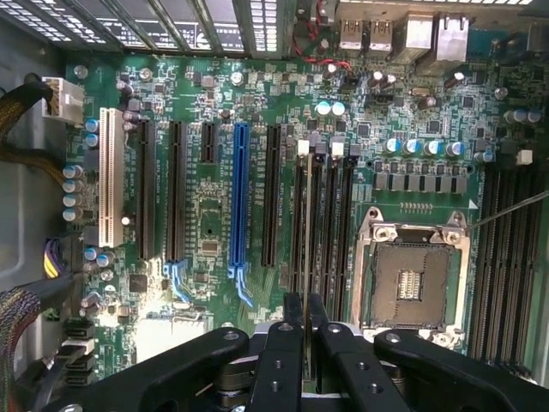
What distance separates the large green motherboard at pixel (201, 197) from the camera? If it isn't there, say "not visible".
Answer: About 21.9 centimeters.
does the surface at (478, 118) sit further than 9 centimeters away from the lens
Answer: Yep.
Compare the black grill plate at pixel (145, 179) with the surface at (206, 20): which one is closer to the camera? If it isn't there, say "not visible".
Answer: not visible
